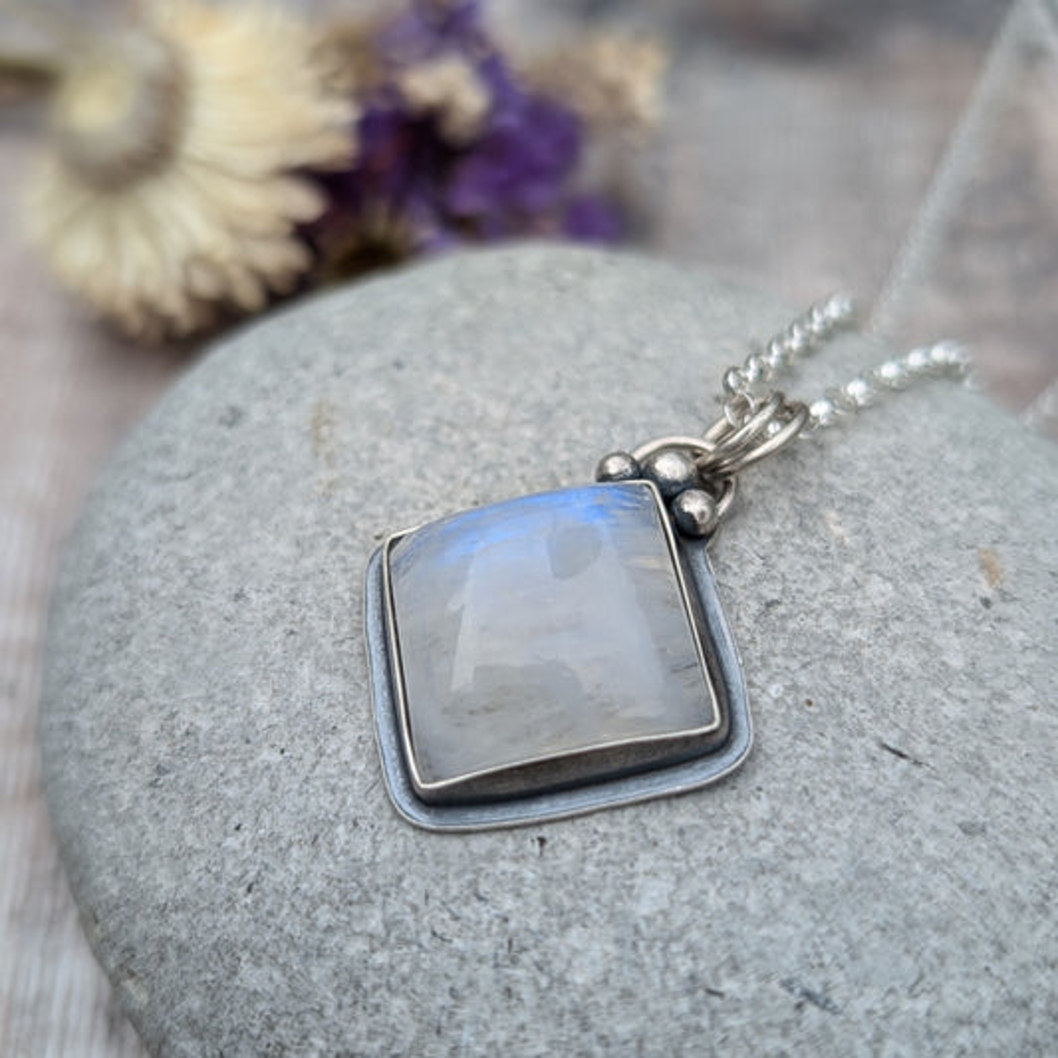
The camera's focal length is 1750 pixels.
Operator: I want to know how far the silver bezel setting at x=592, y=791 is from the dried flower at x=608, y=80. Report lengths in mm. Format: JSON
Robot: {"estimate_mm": 79}
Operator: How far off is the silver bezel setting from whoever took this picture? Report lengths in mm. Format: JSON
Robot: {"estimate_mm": 97}
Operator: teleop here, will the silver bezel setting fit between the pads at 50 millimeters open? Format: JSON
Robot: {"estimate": true}
